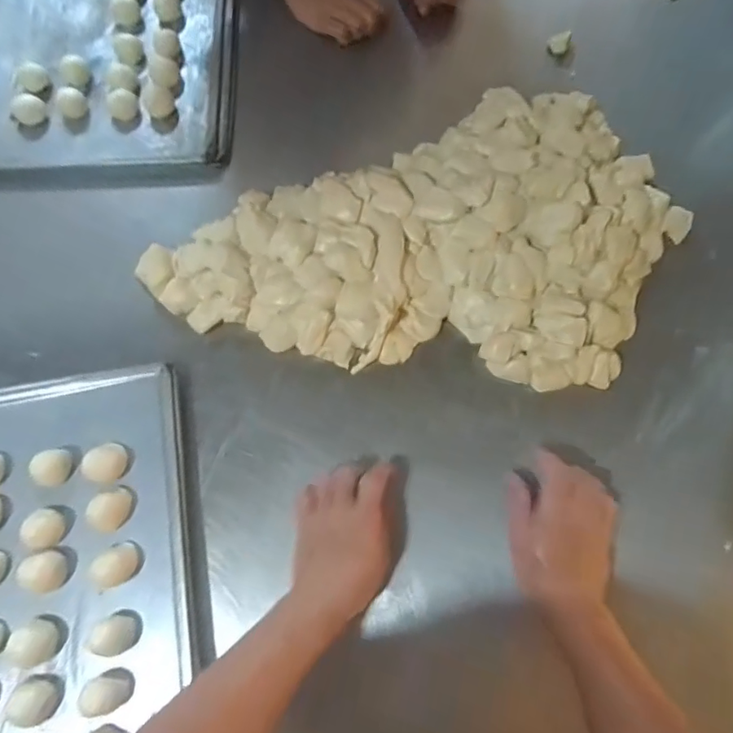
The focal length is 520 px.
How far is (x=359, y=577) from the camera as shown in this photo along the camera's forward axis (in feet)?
1.518

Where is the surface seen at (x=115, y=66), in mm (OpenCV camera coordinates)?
(-334, -399, 696)

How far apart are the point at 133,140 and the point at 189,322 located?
0.866 feet

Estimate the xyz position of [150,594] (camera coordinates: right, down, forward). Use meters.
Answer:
(-0.207, 0.217, 0.501)

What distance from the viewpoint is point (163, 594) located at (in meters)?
0.503

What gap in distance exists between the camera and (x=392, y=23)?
752 millimetres

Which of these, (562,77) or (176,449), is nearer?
(176,449)

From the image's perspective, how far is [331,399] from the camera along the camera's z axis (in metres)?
0.592

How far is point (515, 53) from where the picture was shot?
73.1 cm

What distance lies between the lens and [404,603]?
1.763 ft

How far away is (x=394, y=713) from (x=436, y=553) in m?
0.152

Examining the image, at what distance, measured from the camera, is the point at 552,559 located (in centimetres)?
48.7

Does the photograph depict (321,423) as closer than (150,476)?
No

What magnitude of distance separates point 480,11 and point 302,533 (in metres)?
0.735

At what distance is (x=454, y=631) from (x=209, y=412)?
343mm

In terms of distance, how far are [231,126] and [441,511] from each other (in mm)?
546

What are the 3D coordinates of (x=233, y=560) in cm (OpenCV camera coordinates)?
(-13.7, 20.0, 53.9)

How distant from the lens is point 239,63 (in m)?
0.708

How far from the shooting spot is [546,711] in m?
0.493

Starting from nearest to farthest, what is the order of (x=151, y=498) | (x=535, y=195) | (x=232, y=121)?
(x=151, y=498), (x=535, y=195), (x=232, y=121)

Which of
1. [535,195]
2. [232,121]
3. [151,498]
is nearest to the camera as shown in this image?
[151,498]

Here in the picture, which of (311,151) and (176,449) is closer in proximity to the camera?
(176,449)

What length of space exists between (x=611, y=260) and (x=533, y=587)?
0.352 metres
